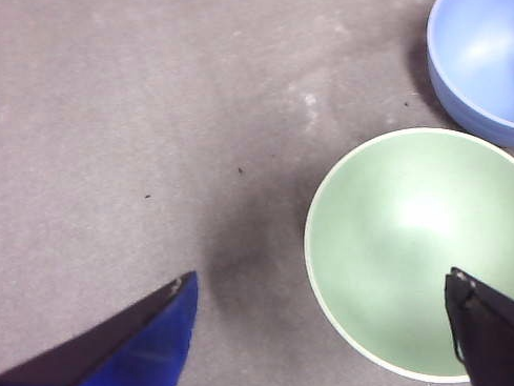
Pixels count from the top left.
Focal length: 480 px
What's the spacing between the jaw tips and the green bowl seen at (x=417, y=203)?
Close to 222 mm.
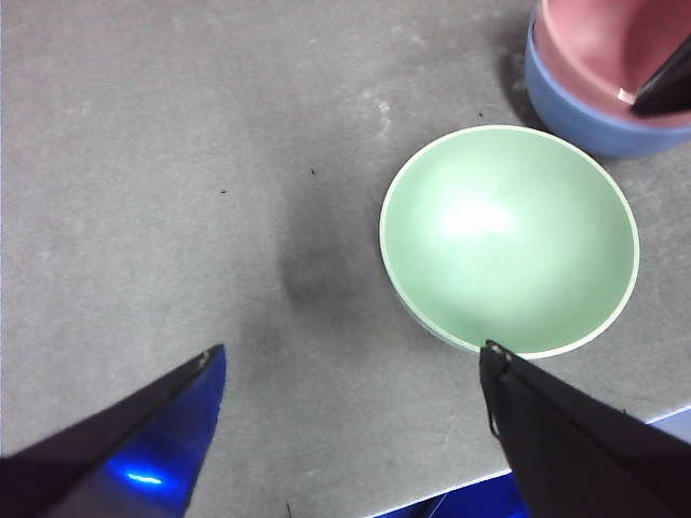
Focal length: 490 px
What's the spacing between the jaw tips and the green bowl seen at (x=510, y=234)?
Close to 254 mm.
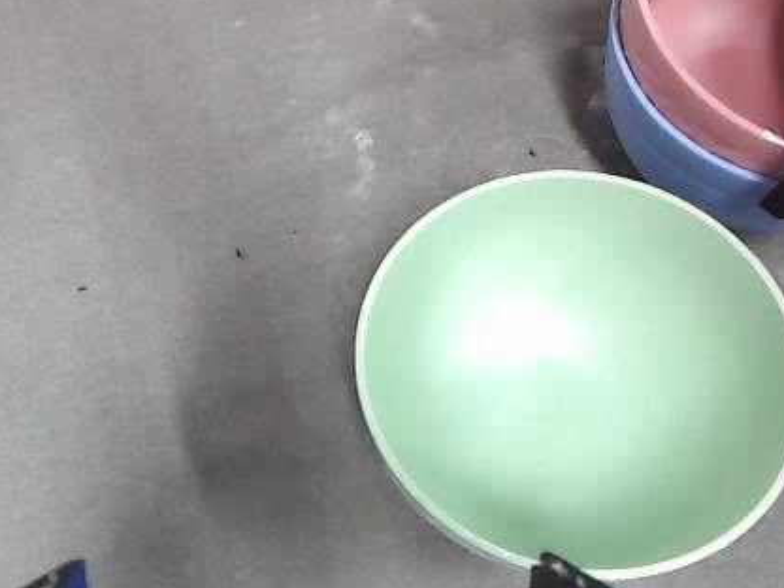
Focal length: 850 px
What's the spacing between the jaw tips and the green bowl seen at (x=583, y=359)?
Close to 255 mm.
